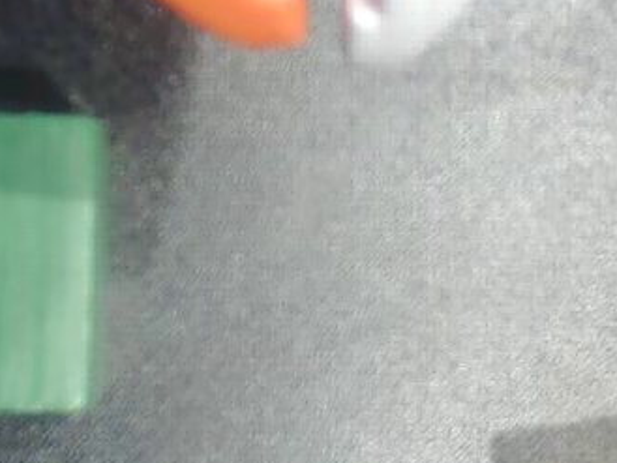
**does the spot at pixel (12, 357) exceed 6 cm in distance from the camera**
Yep

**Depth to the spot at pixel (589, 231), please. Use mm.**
Approximately 160 mm

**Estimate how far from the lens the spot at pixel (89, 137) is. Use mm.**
Approximately 128 mm

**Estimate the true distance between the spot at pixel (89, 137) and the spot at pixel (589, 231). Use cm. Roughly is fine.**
Approximately 7 cm

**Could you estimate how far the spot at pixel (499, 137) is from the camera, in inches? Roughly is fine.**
Approximately 6 in

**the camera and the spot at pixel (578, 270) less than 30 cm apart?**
Yep

